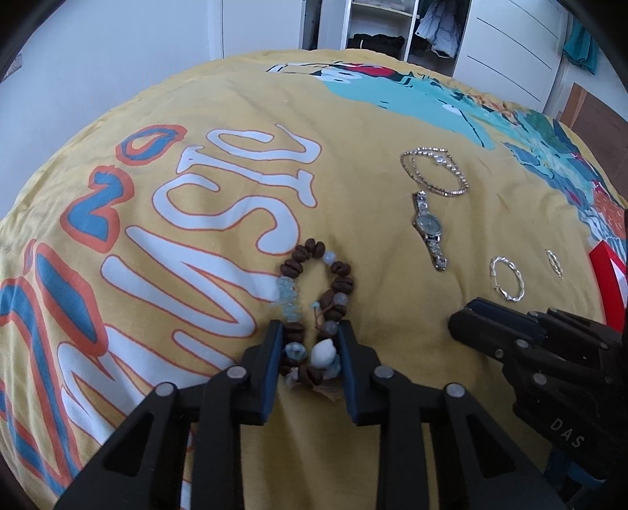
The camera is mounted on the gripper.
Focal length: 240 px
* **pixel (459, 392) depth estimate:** 2.4 inches.
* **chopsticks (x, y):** No chopsticks visible.
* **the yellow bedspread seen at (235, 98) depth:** 10.0 inches.
